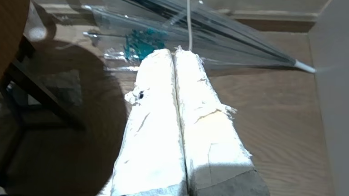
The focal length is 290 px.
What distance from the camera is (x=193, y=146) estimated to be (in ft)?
0.267

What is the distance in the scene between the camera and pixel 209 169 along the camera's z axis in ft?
0.254

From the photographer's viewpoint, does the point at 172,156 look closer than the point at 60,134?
Yes

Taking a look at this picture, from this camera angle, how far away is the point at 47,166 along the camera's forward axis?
2.381 ft

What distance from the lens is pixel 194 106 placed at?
9.0cm

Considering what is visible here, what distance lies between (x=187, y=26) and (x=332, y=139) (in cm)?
43.8

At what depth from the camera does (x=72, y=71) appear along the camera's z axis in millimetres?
808

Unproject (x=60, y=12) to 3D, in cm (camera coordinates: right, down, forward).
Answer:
(-33.7, -25.3, 81.6)

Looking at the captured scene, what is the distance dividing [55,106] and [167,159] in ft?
1.690

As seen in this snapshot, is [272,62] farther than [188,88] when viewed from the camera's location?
Yes

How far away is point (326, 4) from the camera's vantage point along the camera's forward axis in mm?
748

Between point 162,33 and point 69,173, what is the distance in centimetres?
41.9

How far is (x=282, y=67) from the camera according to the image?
81.5 cm

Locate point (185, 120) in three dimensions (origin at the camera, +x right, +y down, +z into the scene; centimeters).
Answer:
(0.3, 0.7, 8.8)

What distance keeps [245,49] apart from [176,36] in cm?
19.0

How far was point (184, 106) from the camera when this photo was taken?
0.301 feet

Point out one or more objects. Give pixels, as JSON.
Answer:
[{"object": "folded clear umbrella", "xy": [182, 20]}]
